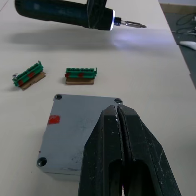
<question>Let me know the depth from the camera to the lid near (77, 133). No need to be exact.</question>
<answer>14cm</answer>
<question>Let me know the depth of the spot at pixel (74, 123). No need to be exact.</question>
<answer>14cm</answer>
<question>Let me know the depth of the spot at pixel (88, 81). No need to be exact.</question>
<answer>24cm</answer>
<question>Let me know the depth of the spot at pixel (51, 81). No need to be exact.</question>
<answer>24cm</answer>
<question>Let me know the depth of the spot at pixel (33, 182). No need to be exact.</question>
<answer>16cm</answer>
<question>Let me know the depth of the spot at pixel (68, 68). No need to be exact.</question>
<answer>24cm</answer>
